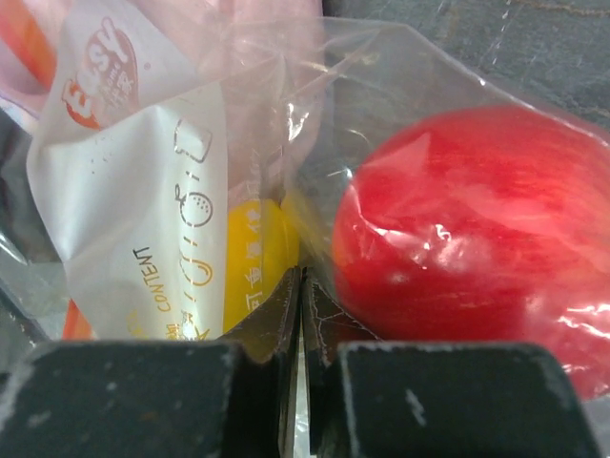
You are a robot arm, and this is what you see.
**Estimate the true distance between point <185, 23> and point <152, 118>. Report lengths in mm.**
Roughly 78 millimeters

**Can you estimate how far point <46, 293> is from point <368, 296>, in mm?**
Roughly 279 millimeters

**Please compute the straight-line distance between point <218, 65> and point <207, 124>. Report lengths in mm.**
Roughly 66 millimeters

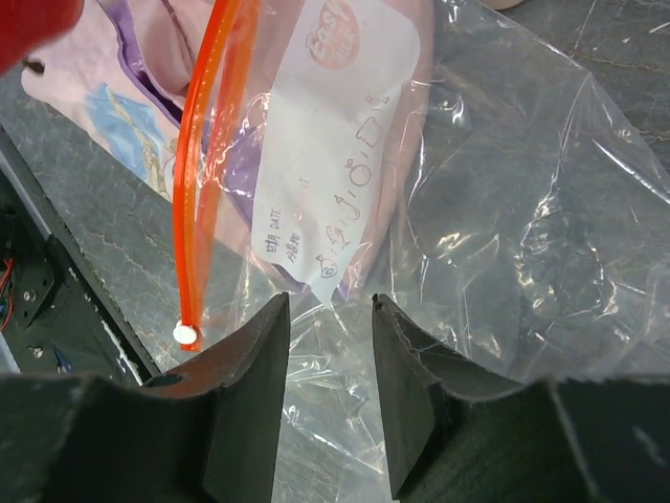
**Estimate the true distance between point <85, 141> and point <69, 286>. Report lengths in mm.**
Roughly 136 millimeters

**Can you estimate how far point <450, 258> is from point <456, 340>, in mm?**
Roughly 44 millimeters

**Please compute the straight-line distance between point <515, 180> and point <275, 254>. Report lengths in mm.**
Roughly 130 millimeters

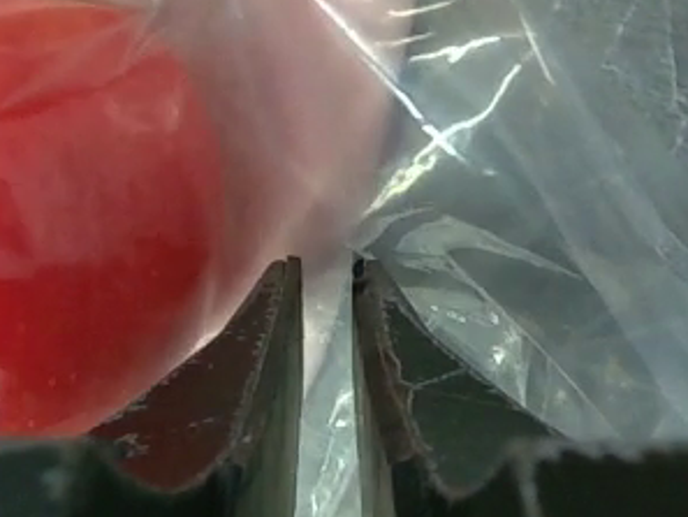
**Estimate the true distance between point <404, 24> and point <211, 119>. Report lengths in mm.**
Roughly 36 millimeters

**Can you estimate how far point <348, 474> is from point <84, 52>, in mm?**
Roughly 87 millimeters

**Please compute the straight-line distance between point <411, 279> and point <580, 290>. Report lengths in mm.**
Roughly 27 millimeters

